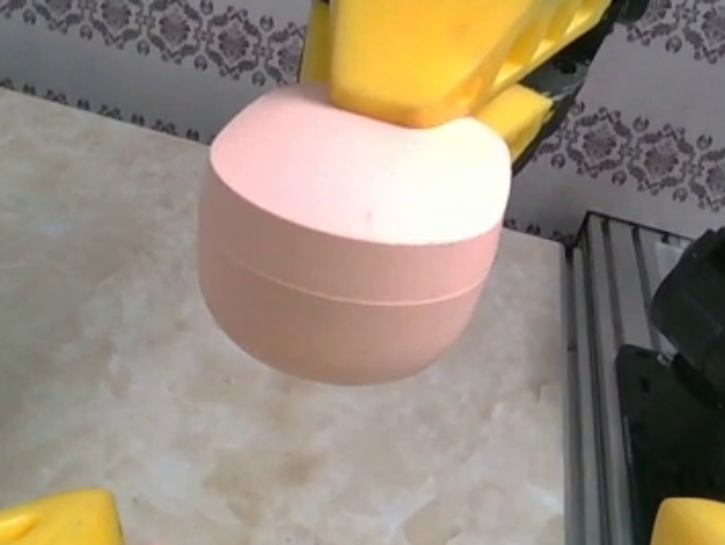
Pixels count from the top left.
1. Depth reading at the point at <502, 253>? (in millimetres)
Close to 685 millimeters.
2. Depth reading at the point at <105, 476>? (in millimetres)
Close to 421 millimeters.
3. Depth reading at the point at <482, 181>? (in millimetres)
Close to 106 millimeters.
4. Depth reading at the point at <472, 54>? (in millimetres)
Close to 116 millimeters.
